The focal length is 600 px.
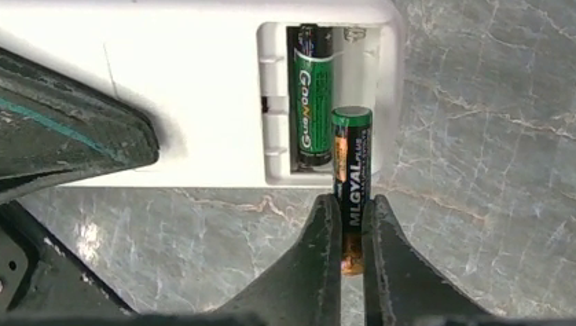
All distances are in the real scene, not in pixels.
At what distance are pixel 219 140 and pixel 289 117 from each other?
1.9 centimetres

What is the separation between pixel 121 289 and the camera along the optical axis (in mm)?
373

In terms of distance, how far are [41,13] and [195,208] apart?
21.4 centimetres

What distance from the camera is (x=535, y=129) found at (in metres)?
0.252

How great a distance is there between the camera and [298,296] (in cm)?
8.6

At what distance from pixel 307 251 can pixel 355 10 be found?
5.6 cm

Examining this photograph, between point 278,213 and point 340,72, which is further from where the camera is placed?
point 278,213

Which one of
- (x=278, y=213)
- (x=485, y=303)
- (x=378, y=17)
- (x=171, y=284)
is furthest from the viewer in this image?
(x=171, y=284)

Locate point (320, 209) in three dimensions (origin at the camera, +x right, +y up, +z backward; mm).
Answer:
(8, -10, -132)

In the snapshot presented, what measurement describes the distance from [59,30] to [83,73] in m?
0.011

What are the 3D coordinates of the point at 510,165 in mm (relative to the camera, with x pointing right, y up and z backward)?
(101, -1, -259)

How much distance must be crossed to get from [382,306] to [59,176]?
9.9 cm

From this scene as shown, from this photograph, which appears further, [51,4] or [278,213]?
[278,213]

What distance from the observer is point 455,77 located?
0.870 feet

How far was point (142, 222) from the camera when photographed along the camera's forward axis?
35.9 centimetres

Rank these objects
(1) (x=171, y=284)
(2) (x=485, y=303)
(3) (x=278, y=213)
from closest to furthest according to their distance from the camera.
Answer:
(2) (x=485, y=303), (3) (x=278, y=213), (1) (x=171, y=284)

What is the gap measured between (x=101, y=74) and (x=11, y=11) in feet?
0.072

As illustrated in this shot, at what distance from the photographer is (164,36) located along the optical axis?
135 millimetres

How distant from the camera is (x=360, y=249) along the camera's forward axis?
106mm

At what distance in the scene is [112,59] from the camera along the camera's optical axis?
0.458ft

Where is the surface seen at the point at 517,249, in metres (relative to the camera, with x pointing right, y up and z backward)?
(0.105, -0.040, -0.263)

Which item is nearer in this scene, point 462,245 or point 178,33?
point 178,33

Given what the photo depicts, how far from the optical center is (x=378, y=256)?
10.2cm
